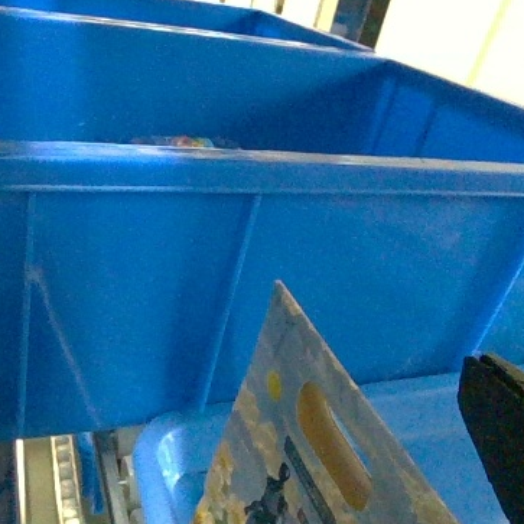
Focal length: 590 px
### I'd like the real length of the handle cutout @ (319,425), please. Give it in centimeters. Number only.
4.2

